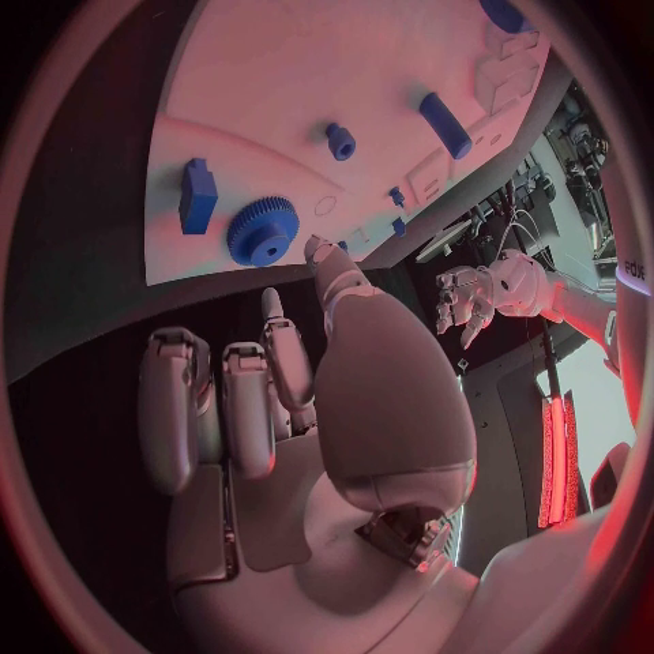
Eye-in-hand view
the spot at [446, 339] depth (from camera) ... 226.4 centimetres
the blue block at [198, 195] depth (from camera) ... 6.3 centimetres
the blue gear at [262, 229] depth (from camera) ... 12.8 centimetres
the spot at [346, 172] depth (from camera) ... 12.9 centimetres
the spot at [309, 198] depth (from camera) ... 14.4 centimetres
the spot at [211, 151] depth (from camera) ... 6.7 centimetres
